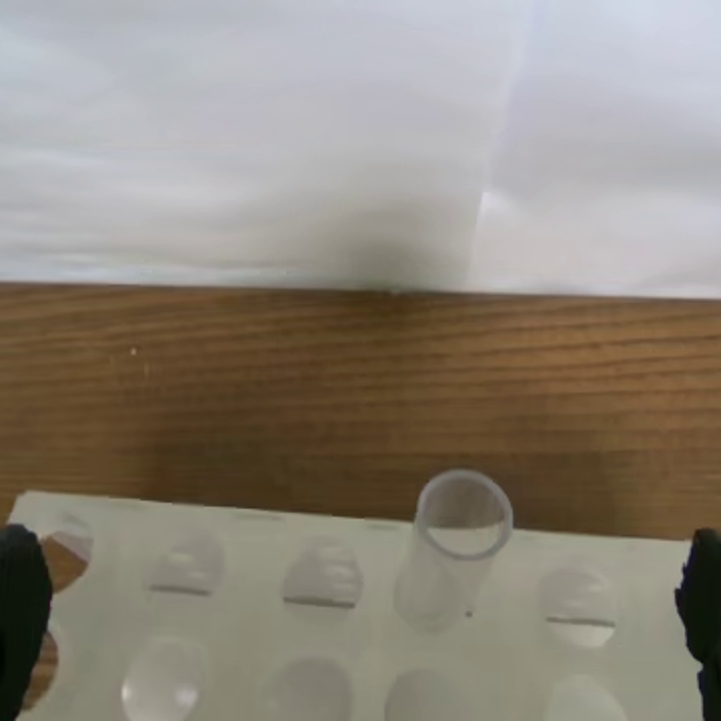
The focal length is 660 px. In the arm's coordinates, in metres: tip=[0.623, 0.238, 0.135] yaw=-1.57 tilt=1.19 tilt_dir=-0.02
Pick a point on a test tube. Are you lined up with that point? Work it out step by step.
Test tube: pixel (433, 597)
Going straight down, the gripper lands at: (376, 635)
Gap right in the image ≈ 0.013 m
Gap up in the image ≈ 0.008 m
Image right, in the arm's axes = (cos(yaw), sin(yaw)) = (cos(-1.57), sin(-1.57)) = (0.001, -1.000)
Image up, in the arm's axes = (-sin(yaw), cos(yaw)) = (1.000, 0.001)
Move = gap right × image right + gap up × image up = 0.013 × (0.001, -1.000) + 0.008 × (1.000, 0.001) = (0.008, -0.013) m
New position = tip + move = (0.623, 0.238) + (0.008, -0.013) = (0.631, 0.225) m
Distance to move = √(0.008² + (-0.013)²) = 0.015 m
Lined up (within 0.02 m)? 0.015 < 0.02, so yes
